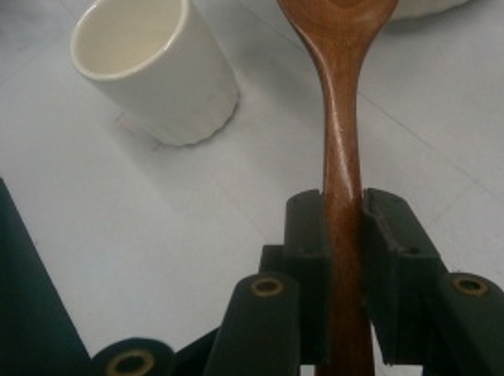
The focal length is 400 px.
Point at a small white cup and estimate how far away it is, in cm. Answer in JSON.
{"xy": [156, 58], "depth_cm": 17.6}
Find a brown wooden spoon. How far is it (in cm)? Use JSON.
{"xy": [342, 109], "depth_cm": 11.2}
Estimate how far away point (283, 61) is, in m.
0.25
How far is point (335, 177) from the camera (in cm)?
10.2
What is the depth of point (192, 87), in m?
0.20
